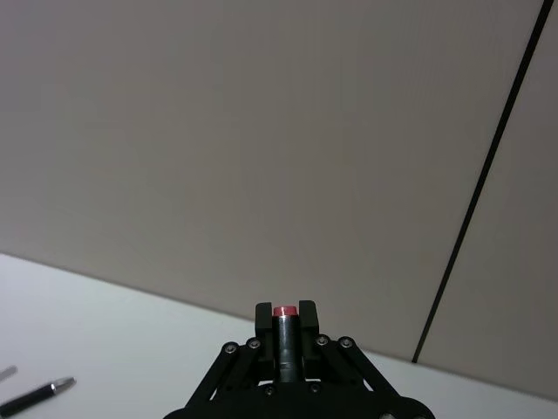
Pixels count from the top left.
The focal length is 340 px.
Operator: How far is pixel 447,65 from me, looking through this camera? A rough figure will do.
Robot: 19cm
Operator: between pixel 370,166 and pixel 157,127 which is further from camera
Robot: Pixel 157,127
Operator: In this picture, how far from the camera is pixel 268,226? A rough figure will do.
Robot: 30cm
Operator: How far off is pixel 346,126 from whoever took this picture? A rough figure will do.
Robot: 23cm
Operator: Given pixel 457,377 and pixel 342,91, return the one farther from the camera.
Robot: Pixel 457,377
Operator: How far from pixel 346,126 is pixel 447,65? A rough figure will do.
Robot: 7cm
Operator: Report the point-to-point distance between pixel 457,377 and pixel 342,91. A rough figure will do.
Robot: 29cm
